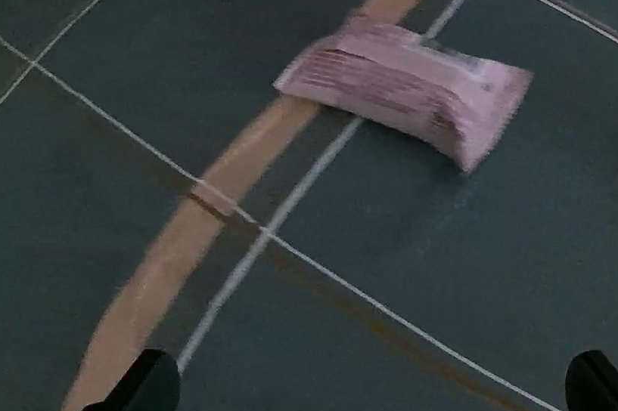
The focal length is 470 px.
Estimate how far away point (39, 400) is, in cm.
17.5
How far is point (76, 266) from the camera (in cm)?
20.1
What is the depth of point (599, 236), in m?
0.206
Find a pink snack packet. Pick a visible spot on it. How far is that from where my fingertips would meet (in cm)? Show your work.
Where the fingertips would meet: at (368, 342), depth ~ 13.1 cm
Pink snack packet: at (381, 72), depth ~ 20.2 cm
Forward = object depth - fingertip depth = 20.2 - 13.1 = 7.1 cm
Right of the fingertips ~ 0.6 cm
Down from the fingertips ~ -10.2 cm
Straight-line distance = sqrt(forward**2 + right**2 + down**2) = sqrt(7.1**2 + 0.6**2 + (-10.2)**2) = 12.4 cm
